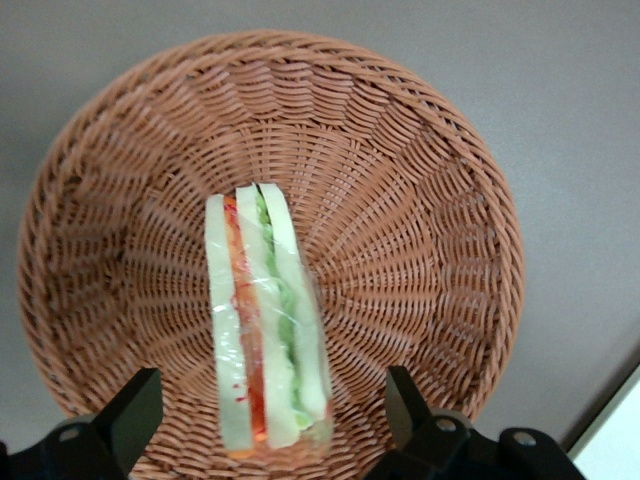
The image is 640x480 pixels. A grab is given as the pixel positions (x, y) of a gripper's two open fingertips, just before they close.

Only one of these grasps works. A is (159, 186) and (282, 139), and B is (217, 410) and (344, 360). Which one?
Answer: B

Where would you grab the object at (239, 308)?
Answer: [[187, 395], [352, 335]]

